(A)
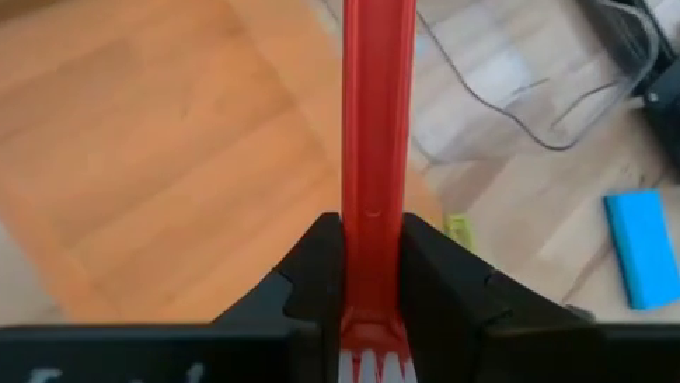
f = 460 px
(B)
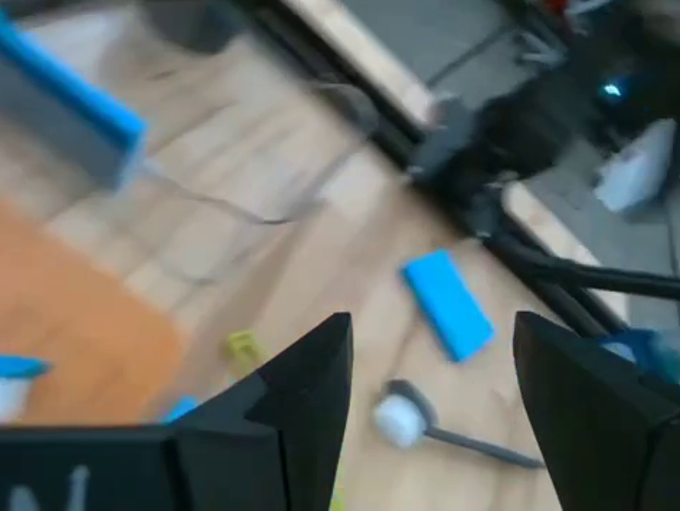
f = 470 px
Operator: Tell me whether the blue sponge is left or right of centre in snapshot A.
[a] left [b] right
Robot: b
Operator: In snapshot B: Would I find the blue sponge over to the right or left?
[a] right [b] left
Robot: a
